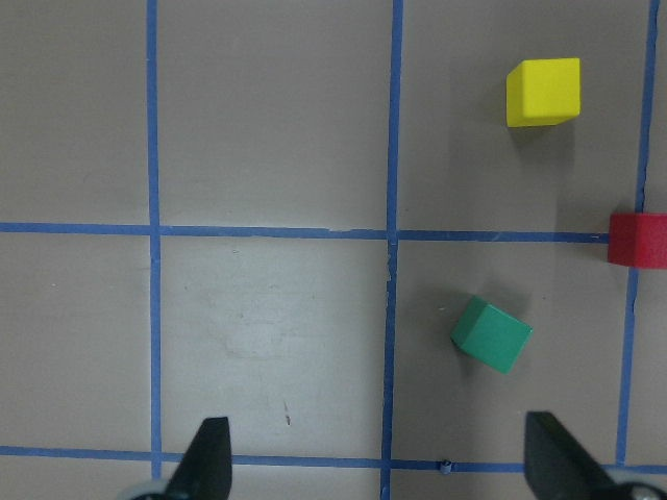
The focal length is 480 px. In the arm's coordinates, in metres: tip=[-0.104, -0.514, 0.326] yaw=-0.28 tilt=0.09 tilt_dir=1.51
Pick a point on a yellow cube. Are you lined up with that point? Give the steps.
Yellow cube: at (543, 85)
Where the gripper would land: (357, 299)
Gap right in the picture: about 0.165 m
Gap up in the picture: about 0.190 m
Picture right, in the arm's axes = (cos(yaw), sin(yaw)) = (cos(-0.28), sin(-0.28)) = (0.961, -0.276)
Picture up, in the arm's axes = (-sin(yaw), cos(yaw)) = (0.276, 0.961)
Move = gap right * picture right + gap up * picture up = 0.165 * (0.961, -0.276) + 0.190 * (0.276, 0.961) = (0.211, 0.137) m
Goal = tip + move = (-0.104, -0.514) + (0.211, 0.137) = (0.107, -0.377) m
Distance to move = sqrt(0.211^2 + 0.137^2) = 0.252 m
Lined up (within 0.02 m)? 0.252 >= 0.02, so no
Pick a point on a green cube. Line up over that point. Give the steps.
Green cube: at (487, 333)
Where the gripper would land: (357, 299)
Gap right in the picture: about 0.115 m
Gap up in the picture: about -0.027 m
Picture right, in the arm's axes = (cos(yaw), sin(yaw)) = (cos(-0.28), sin(-0.28)) = (0.961, -0.276)
Picture up, in the arm's axes = (-sin(yaw), cos(yaw)) = (0.276, 0.961)
Move = gap right * picture right + gap up * picture up = 0.115 * (0.961, -0.276) + (-0.027) * (0.276, 0.961) = (0.103, -0.058) m
Goal = tip + move = (-0.104, -0.514) + (0.103, -0.058) = (-0.001, -0.572) m
Distance to move = sqrt(0.103^2 + (-0.058)^2) = 0.118 m
Lined up already (within 0.02 m)? 0.118 >= 0.02, so no
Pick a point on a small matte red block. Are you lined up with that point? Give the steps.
Small matte red block: at (638, 234)
Where the gripper would land: (357, 299)
Gap right in the picture: about 0.251 m
Gap up in the picture: about 0.059 m
Picture right, in the arm's axes = (cos(yaw), sin(yaw)) = (cos(-0.28), sin(-0.28)) = (0.961, -0.276)
Picture up, in the arm's axes = (-sin(yaw), cos(yaw)) = (0.276, 0.961)
Move = gap right * picture right + gap up * picture up = 0.251 * (0.961, -0.276) + 0.059 * (0.276, 0.961) = (0.257, -0.013) m
Goal = tip + move = (-0.104, -0.514) + (0.257, -0.013) = (0.153, -0.527) m
Distance to move = sqrt(0.257^2 + (-0.013)^2) = 0.257 m
Lined up (within 0.02 m)? 0.257 >= 0.02, so no
